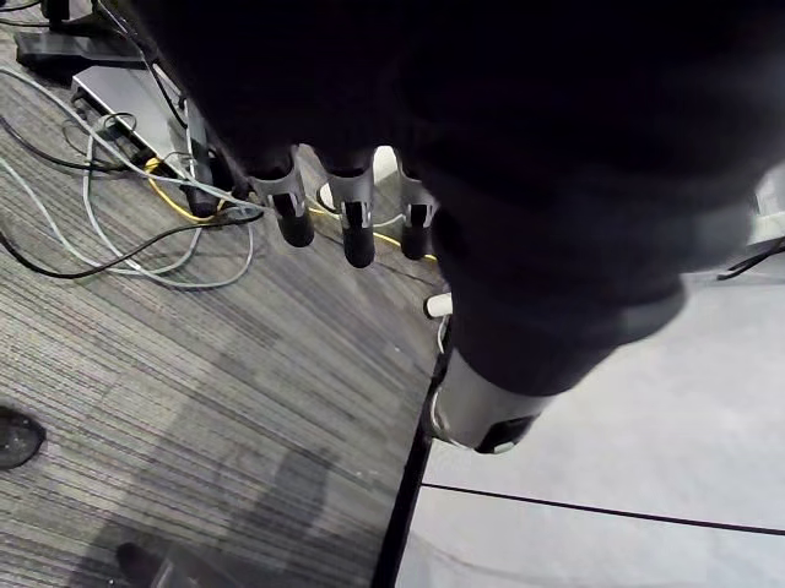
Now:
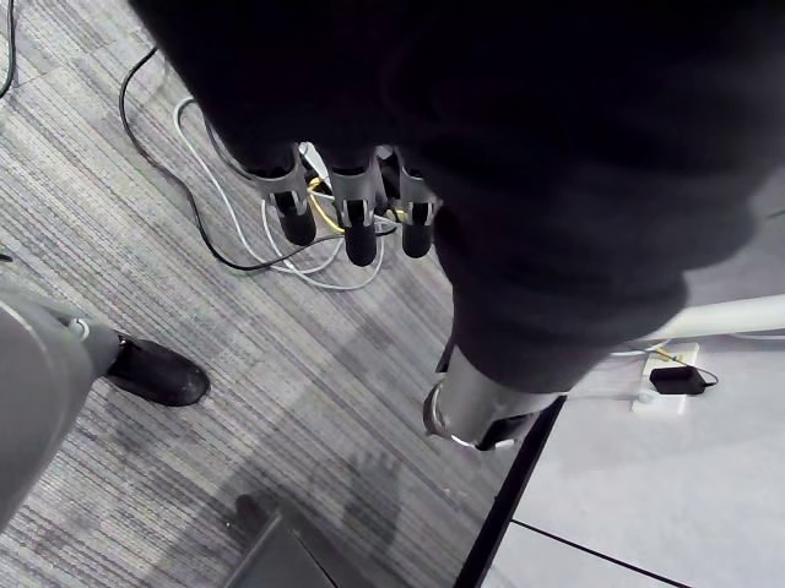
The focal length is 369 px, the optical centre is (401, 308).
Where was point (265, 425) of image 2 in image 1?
[137, 459]
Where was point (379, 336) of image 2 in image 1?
[263, 333]
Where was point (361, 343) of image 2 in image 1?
[243, 344]
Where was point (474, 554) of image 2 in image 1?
[392, 525]
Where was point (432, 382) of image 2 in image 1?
[329, 370]
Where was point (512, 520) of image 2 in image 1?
[422, 484]
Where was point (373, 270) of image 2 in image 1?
[244, 261]
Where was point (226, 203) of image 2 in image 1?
[31, 197]
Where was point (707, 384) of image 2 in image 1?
hidden
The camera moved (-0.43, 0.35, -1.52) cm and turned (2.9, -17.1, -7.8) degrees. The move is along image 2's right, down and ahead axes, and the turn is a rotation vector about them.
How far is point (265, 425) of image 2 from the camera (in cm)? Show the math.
Match in image 1: (137, 459)
Lens distortion: small
Without the rotation = (137, 459) rotated by (-2.9, 17.1, 7.8) degrees = (259, 431)
Shift in x = 259 − 265 = -6 px, too small to triangulate
Depth ≈ 57.7 cm
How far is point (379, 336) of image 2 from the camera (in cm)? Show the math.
Match in image 1: (263, 333)
Lens distortion: small
Without the rotation = (263, 333) rotated by (-2.9, 17.1, 7.8) degrees = (375, 339)
Shift in x = 375 − 379 = -4 px, too small to triangulate
Depth ≈ 71.0 cm
